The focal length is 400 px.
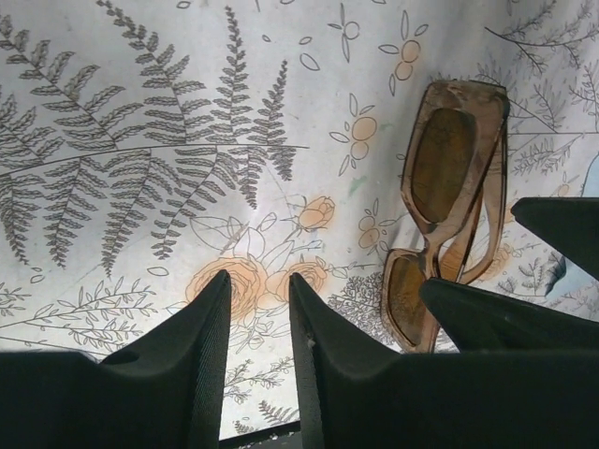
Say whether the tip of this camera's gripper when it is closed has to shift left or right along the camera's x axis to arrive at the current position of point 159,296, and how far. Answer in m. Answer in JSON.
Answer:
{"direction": "left", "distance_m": 0.048}

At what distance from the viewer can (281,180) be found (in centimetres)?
17.6

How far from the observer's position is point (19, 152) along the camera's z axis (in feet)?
0.411

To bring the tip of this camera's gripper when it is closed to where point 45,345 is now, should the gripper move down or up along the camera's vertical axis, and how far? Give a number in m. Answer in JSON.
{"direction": "down", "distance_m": 0.031}

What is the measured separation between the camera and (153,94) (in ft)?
0.448

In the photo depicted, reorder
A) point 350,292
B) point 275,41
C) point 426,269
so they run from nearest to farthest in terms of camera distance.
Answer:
point 275,41 → point 426,269 → point 350,292

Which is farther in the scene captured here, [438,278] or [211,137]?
[438,278]

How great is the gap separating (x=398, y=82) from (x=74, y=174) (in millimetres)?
137

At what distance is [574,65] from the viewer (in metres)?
0.225

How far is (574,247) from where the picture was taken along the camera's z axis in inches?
8.66

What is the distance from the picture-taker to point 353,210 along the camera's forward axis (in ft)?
0.665

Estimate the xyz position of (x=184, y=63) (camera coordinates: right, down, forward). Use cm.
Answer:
(-4.0, -5.6, 13.7)

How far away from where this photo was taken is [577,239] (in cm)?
21.7

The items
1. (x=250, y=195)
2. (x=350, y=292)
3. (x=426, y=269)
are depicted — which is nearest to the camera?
(x=250, y=195)

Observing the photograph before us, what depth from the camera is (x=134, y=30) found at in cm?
12.5

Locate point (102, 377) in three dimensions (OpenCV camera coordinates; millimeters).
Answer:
(-19, 15, 37)

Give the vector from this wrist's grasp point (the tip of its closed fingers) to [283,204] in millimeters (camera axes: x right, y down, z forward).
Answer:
(7, -29, 34)

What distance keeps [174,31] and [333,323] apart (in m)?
0.106

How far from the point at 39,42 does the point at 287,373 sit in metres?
0.204

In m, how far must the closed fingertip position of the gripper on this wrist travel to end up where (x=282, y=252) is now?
0.047

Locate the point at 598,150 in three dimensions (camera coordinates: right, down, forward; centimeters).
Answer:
(19.1, -4.8, 27.3)

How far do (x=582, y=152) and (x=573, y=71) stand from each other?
0.205 ft

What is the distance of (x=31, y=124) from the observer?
12.3cm

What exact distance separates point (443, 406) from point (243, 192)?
14.5 cm

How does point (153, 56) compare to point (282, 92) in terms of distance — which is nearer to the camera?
point (153, 56)

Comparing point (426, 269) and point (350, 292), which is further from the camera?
point (350, 292)

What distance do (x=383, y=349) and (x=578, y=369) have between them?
1.96 inches
